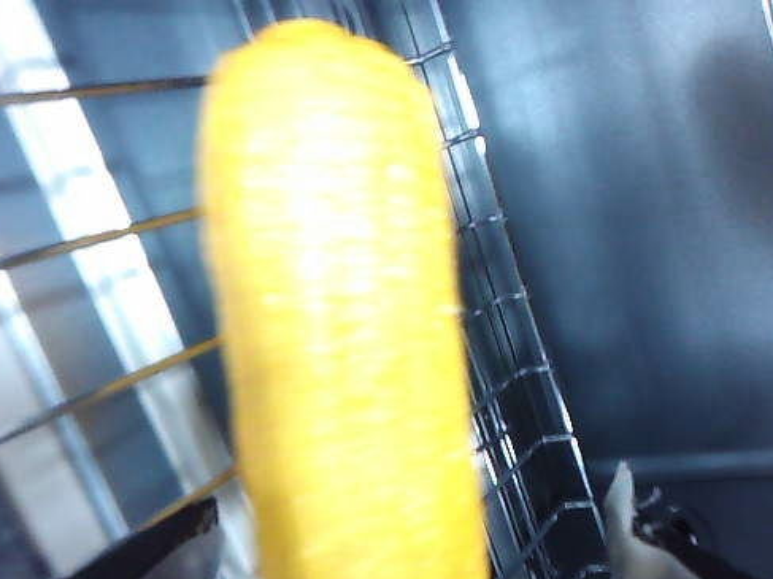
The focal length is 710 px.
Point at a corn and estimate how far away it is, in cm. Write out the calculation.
Pixel: (345, 430)
Edges: (232, 401), (467, 375)
Apparent span = √((467 - 232)² + (401 - 375)²) = 236 px
True span ≈ 4.1 cm
Distance from the camera = focal length × true span / apparent span = 710 × 4.1 / 236 = 12.3 cm
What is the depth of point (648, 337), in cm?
28.4
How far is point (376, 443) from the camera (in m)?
0.118
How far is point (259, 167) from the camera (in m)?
0.112
